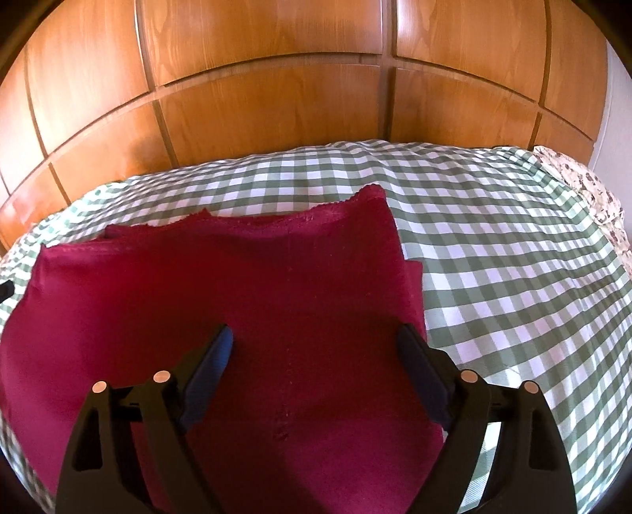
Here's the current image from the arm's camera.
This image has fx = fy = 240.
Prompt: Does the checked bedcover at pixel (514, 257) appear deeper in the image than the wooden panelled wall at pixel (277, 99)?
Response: nope

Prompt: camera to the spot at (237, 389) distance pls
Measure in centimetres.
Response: 9.9 cm or so.

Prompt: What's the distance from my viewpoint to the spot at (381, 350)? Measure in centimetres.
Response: I'd estimate 10.6 cm.

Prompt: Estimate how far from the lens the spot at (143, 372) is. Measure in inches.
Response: That's 4.0 in.

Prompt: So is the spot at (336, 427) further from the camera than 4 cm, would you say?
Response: yep

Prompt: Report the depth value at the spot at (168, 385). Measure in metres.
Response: Roughly 0.064 m from the viewpoint.

